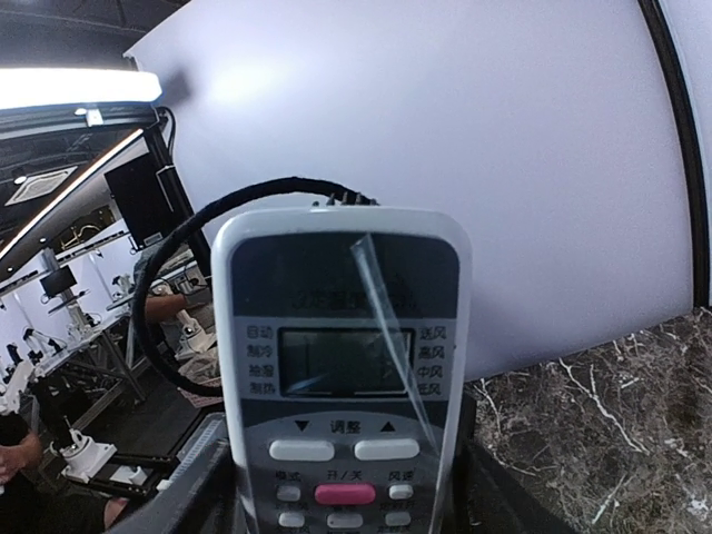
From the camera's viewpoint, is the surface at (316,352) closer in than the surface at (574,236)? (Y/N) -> Y
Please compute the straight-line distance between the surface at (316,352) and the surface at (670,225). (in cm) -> 79.9 centimeters
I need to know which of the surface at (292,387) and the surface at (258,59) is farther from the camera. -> The surface at (258,59)
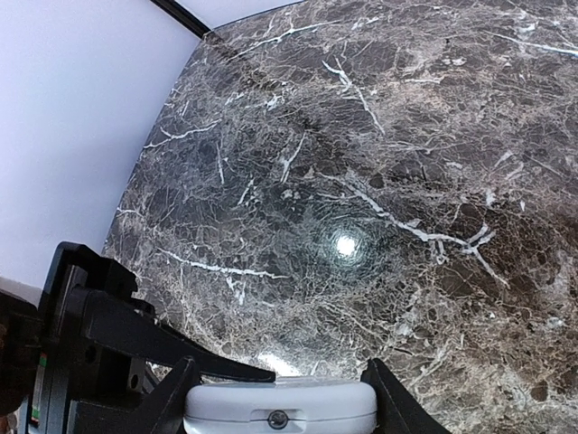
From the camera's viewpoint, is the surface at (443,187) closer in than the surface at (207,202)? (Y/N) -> Y
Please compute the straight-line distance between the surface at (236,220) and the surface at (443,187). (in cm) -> 25.9 centimeters
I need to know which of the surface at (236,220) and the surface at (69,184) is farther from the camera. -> The surface at (69,184)
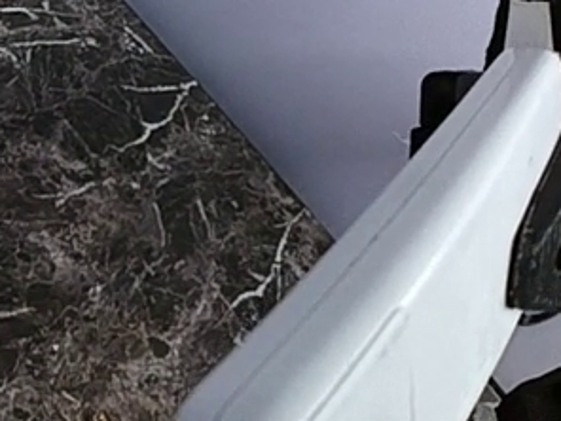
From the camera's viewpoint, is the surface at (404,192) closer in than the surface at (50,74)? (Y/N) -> Y
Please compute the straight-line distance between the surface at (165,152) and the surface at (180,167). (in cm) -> 1.9 centimeters
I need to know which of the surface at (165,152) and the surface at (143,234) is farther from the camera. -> The surface at (165,152)
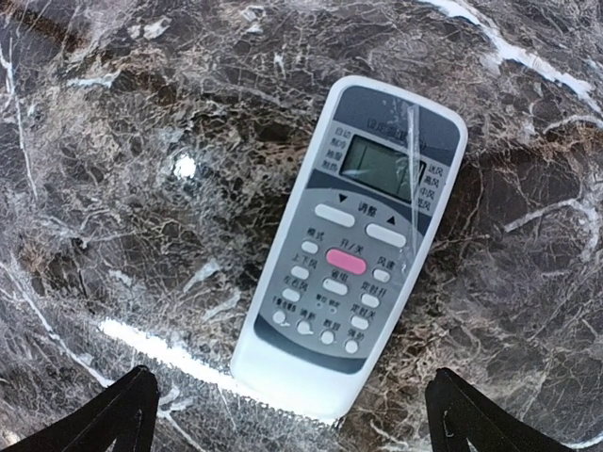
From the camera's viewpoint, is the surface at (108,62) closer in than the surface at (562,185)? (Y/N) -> N
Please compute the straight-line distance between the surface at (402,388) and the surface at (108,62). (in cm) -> 22.4 centimeters
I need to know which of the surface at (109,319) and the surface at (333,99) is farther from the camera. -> The surface at (109,319)
